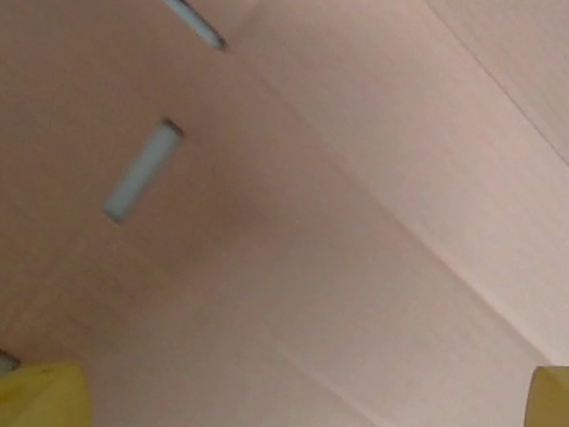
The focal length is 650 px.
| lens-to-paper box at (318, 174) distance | 5.2 inches. |
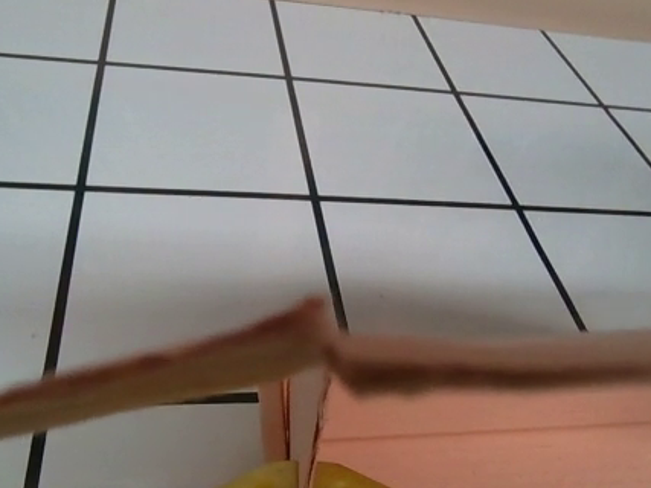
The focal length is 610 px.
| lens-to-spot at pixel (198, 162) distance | 10.7 inches. |
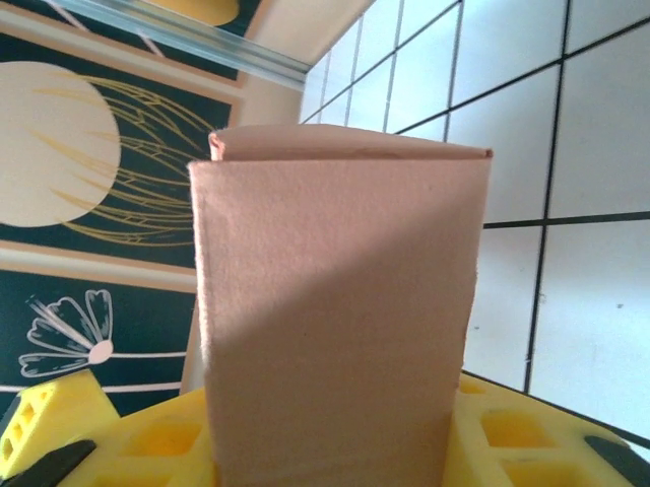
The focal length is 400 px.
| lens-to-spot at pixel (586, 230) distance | 8.2 inches. |
